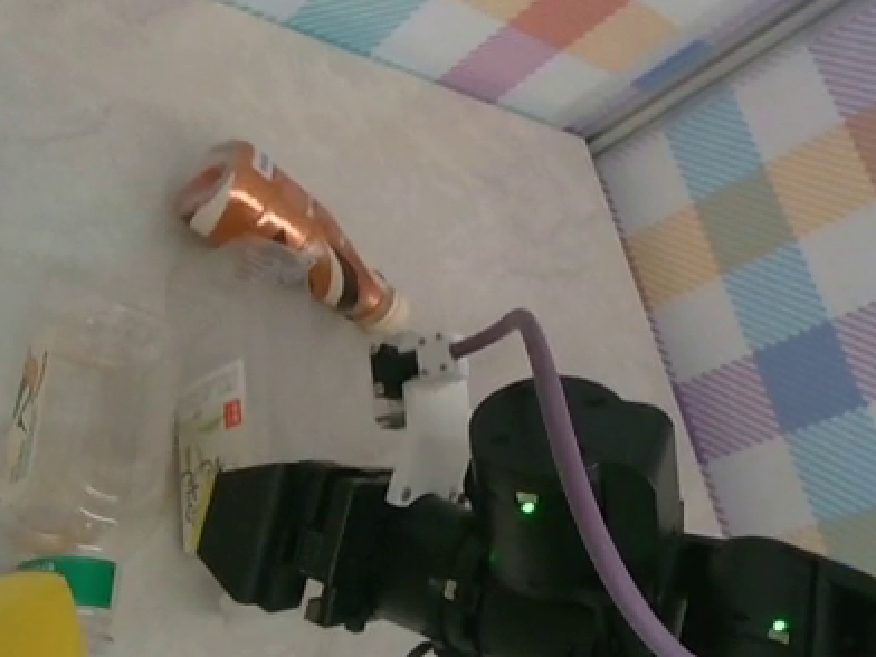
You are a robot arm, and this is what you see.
Tell me the distance between the camera and the bottle at (79, 474).
Options: 36.7 cm | 56.6 cm
36.7 cm
Is the gripper more to the left than the bottle at (79, 474) is?
Options: Yes | No
No
